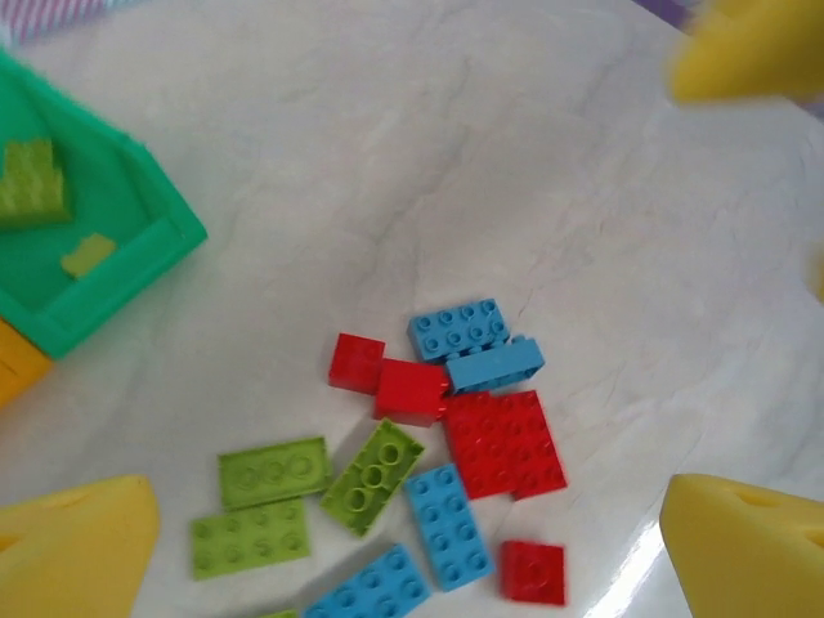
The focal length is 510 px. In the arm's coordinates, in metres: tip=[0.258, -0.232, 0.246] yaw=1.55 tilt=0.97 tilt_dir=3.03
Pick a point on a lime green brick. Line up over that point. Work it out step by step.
Lime green brick: at (355, 498)
Where the gripper would land: (357, 561)
Gap right in the image ≈ -0.003 m
Gap up in the image ≈ 0.032 m
Image right, in the arm's axes = (cos(yaw), sin(yaw)) = (cos(1.55), sin(1.55)) = (0.021, 1.000)
Image up, in the arm's axes = (-sin(yaw), cos(yaw)) = (-1.000, 0.021)
Move = gap right × image right + gap up × image up = -0.003 × (0.021, 1.000) + 0.032 × (-1.000, 0.021) = (-0.032, -0.002) m
Target = tip + move = (0.258, -0.232) + (-0.032, -0.002) = (0.226, -0.234) m
Distance to move = √((-0.032)² + (-0.002)²) = 0.032 m
Already lined up (within 0.02 m)? 0.032 ≥ 0.02, so no
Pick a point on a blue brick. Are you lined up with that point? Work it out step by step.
Blue brick: at (458, 554)
Where the gripper would land: (357, 561)
Gap right in the image ≈ 0.056 m
Gap up in the image ≈ 0.003 m
Image right, in the arm's axes = (cos(yaw), sin(yaw)) = (cos(1.55), sin(1.55)) = (0.021, 1.000)
Image up, in the arm's axes = (-sin(yaw), cos(yaw)) = (-1.000, 0.021)
Move = gap right × image right + gap up × image up = 0.056 × (0.021, 1.000) + 0.003 × (-1.000, 0.021) = (-0.002, 0.056) m
Target = tip + move = (0.258, -0.232) + (-0.002, 0.056) = (0.256, -0.176) m
Distance to move = √((-0.002)² + 0.056²) = 0.056 m
Lined up (within 0.02 m)? 0.056 ≥ 0.02, so no
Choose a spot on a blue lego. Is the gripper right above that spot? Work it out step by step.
Blue lego: at (468, 328)
Where the gripper would land: (357, 561)
Gap right in the image ≈ 0.069 m
Gap up in the image ≈ 0.141 m
Image right, in the arm's axes = (cos(yaw), sin(yaw)) = (cos(1.55), sin(1.55)) = (0.021, 1.000)
Image up, in the arm's axes = (-sin(yaw), cos(yaw)) = (-1.000, 0.021)
Move = gap right × image right + gap up × image up = 0.069 × (0.021, 1.000) + 0.141 × (-1.000, 0.021) = (-0.140, 0.072) m
Target = tip + move = (0.258, -0.232) + (-0.140, 0.072) = (0.118, -0.160) m
Distance to move = √((-0.140)² + 0.072²) = 0.157 m
Lined up (within 0.02 m)? 0.157 ≥ 0.02, so no
